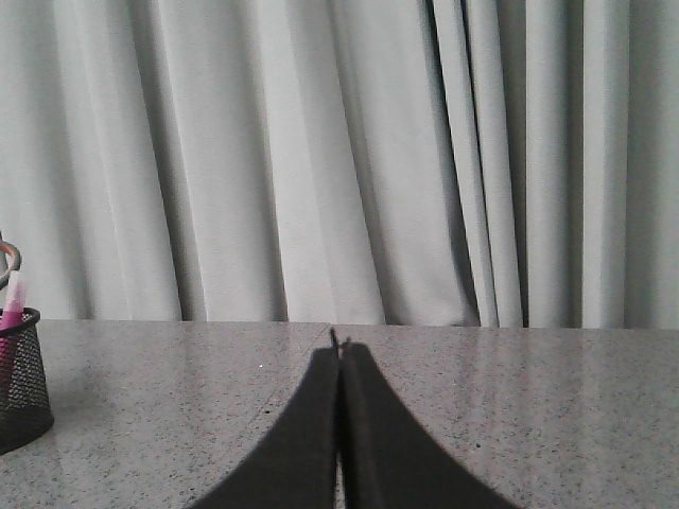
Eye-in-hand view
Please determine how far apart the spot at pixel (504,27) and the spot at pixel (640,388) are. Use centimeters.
~40.4 cm
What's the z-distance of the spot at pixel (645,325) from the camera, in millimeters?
~610 mm
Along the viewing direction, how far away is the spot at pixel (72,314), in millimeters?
~767 mm
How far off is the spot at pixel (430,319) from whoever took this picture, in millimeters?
~677 mm
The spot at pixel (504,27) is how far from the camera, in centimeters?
~59.4 cm
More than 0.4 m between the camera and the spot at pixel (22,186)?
yes
